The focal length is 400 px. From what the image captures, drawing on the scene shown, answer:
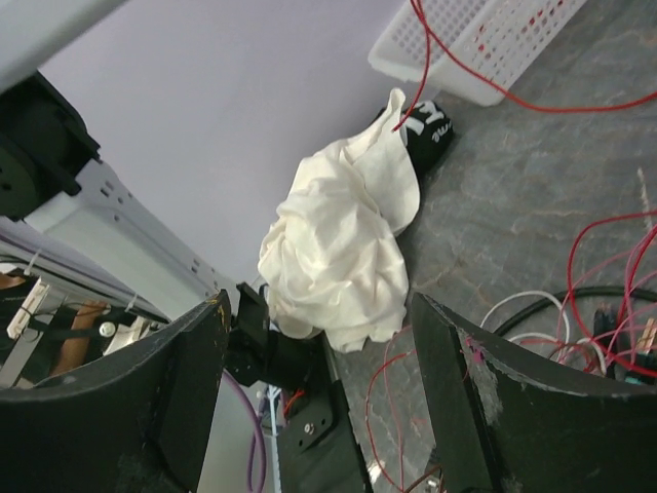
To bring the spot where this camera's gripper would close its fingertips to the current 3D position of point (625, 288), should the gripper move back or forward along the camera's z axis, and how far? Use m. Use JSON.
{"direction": "forward", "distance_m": 0.113}

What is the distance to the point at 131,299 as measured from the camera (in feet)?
2.463

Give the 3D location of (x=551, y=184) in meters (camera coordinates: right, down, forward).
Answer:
(0.200, -0.056, 0.353)

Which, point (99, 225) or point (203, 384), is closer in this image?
point (203, 384)

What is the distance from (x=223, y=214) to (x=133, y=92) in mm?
236

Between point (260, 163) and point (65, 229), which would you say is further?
point (260, 163)

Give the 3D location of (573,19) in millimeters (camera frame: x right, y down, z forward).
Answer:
(269, -249, 432)

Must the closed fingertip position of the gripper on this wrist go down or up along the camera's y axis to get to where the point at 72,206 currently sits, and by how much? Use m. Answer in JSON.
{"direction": "up", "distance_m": 0.051}

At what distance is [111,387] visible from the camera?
0.069m

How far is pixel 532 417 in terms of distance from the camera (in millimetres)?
64

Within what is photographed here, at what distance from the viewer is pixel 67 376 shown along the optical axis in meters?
0.078

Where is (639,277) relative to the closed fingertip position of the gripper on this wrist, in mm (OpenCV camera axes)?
(208, -1, 113)

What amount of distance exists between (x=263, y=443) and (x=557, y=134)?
47.7 cm

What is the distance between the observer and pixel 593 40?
395 millimetres

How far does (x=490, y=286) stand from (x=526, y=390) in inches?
12.16

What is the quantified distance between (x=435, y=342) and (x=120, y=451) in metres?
0.084

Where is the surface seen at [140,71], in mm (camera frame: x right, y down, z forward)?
(-272, -257, 580)

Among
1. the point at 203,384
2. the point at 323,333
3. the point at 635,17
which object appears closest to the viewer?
the point at 203,384

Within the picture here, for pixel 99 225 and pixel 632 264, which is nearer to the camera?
pixel 632 264

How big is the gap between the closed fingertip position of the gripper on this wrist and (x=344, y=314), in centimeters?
27.6

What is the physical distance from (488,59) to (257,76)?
0.344m

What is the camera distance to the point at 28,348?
0.696 meters

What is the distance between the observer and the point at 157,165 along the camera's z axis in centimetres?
65.5

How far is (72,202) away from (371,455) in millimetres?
331

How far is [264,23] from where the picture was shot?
57.8 centimetres

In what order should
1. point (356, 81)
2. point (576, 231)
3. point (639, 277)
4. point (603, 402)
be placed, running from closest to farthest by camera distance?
point (603, 402)
point (639, 277)
point (576, 231)
point (356, 81)

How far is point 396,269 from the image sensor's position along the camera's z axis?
1.436 feet
